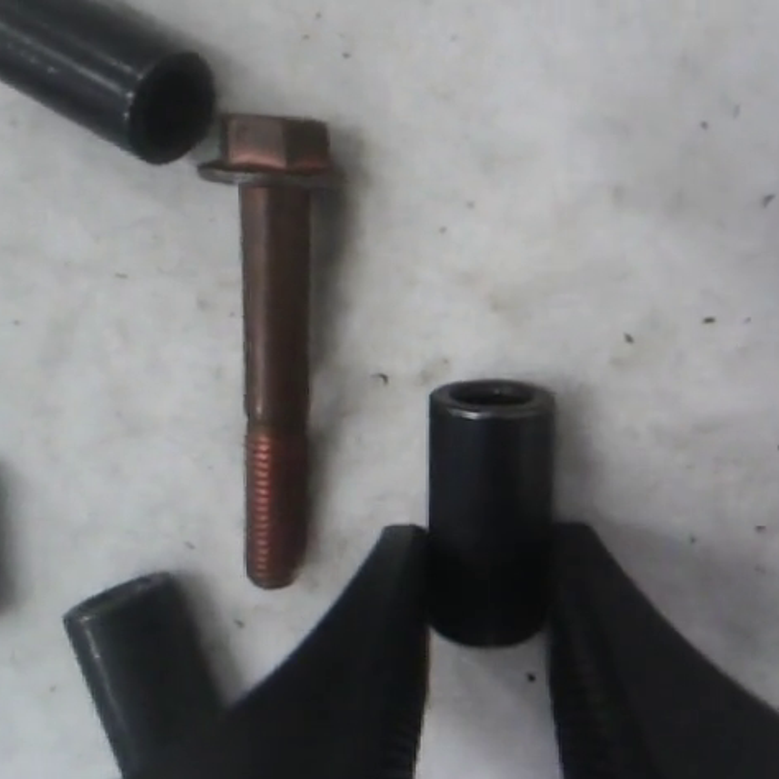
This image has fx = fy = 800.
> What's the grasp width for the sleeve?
1.7 centimeters
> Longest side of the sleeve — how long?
3.6 centimeters
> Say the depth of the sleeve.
10.4 centimeters
